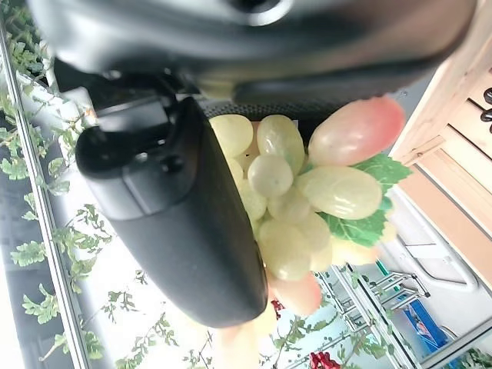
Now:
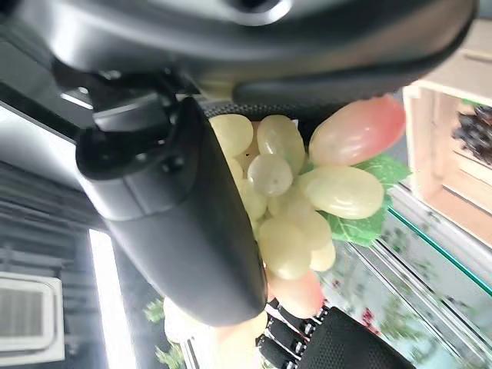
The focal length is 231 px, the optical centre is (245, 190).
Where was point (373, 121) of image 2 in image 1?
moved
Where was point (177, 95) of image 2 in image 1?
on the gripper
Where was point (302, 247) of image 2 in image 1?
moved
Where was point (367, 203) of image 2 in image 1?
moved
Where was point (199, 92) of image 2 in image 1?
on the gripper
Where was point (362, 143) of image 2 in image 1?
moved
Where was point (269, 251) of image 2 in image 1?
moved
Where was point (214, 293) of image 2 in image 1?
moved
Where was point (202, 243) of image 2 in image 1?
on the gripper
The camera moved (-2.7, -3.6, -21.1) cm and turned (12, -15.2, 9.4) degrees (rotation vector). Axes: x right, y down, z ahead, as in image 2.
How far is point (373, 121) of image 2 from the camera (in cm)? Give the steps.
In image 1: it moved, so can't triangulate
Estimated depth ≈ 9.2 cm
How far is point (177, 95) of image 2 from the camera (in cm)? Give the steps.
In image 1: it moves with the camera, so can't triangulate
Estimated depth ≈ 6.0 cm
